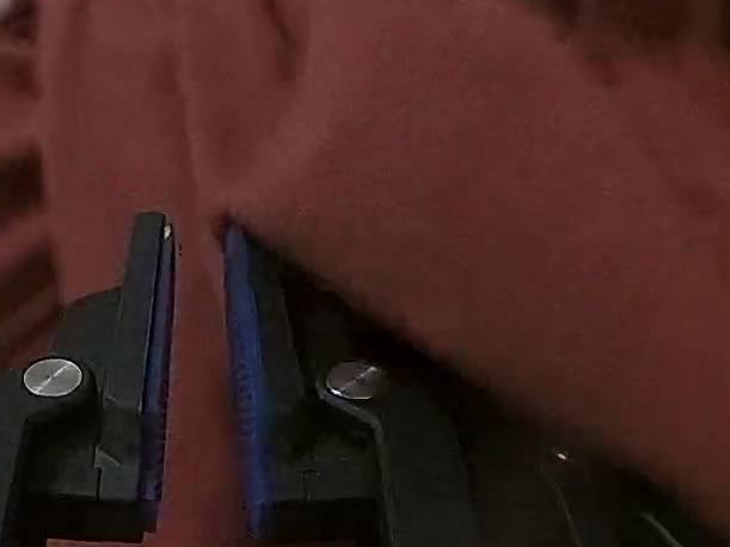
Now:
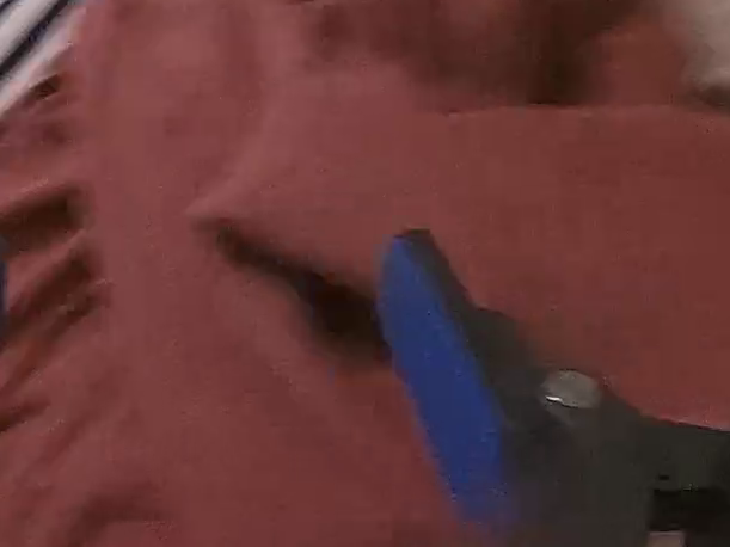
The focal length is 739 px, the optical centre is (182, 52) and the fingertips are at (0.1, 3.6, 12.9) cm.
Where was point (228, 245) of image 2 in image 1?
[258, 254]
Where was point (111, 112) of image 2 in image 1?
[86, 53]
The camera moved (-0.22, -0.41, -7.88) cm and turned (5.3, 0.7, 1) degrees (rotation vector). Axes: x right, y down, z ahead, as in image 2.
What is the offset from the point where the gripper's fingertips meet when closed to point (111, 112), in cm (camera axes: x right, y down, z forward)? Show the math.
Match in image 1: (86, 53)
Lens distortion: small
With the camera's turn undone = (86, 53) rotated by (-5.3, -0.7, -1) degrees = (77, 123)
Parallax in x = 77 - 111 = -34 px
Pixels from centre = 77 - 182 = -105 px
Depth = (focal length · move right - pixels from centre · move ahead) / parallax = (739 · (-0.22) - (-105) · (-7.88)) / (-34) = (-162.58 - 827.4) / (-34) = -989.98 / (-34) = 29.1 cm
Right of the camera = (x - centre x) · depth / focal length = (111 - 182) · 29.1 / 739 = -2.8 cm
Down from the camera = (y - centre y) · depth / focal length = (112 - 52) · 29.1 / 739 = 2.4 cm
Offset = (right, down, depth) - fingertips = (-2.8, 2.4, 29.1) - (0.1, 3.6, 12.9) = (-2.9, -1.2, 16.2) cm
Would closing now pinch that exact spot? no
